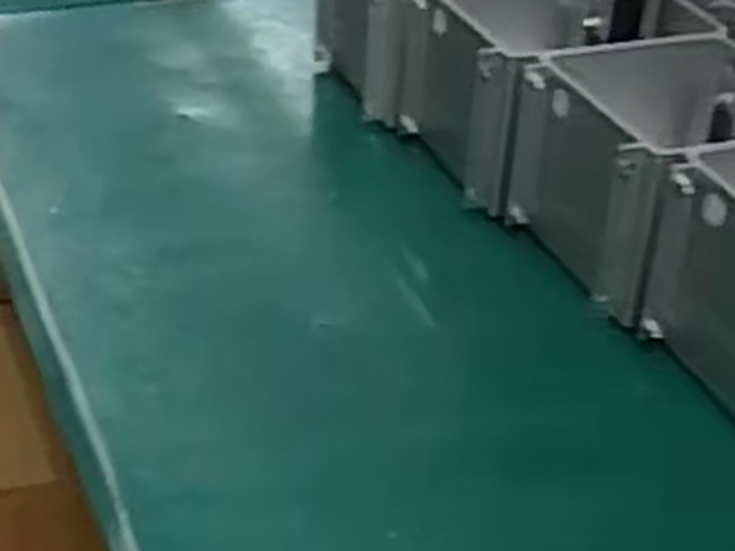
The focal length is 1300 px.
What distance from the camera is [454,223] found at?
86.6 centimetres

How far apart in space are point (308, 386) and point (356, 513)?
0.289ft

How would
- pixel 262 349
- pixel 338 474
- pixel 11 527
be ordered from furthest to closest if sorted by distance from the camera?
1. pixel 11 527
2. pixel 262 349
3. pixel 338 474

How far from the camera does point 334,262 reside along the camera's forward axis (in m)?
0.820

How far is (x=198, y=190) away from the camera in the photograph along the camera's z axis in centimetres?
88.5

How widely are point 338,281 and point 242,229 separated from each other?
0.104 metres

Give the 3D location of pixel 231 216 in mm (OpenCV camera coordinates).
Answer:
(-91, -39, 869)

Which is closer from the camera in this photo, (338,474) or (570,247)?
(338,474)

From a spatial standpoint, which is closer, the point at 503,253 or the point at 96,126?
the point at 503,253

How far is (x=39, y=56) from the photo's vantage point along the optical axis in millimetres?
969

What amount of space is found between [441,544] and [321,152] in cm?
42.8

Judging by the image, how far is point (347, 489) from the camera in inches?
22.76

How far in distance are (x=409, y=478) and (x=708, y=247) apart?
185 millimetres

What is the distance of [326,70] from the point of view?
971 mm

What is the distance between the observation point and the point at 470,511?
571 millimetres

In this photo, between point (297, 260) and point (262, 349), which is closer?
point (262, 349)

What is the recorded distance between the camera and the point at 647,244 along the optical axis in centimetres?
66.4

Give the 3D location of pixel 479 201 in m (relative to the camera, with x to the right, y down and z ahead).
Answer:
(0.068, -0.044, 0.788)

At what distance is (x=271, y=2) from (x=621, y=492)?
0.617m

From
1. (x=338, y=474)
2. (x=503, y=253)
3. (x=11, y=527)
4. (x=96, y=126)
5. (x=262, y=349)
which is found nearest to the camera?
(x=338, y=474)

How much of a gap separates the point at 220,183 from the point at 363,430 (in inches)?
13.00

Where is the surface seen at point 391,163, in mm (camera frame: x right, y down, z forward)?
(17, -79, 918)

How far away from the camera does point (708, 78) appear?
0.777m
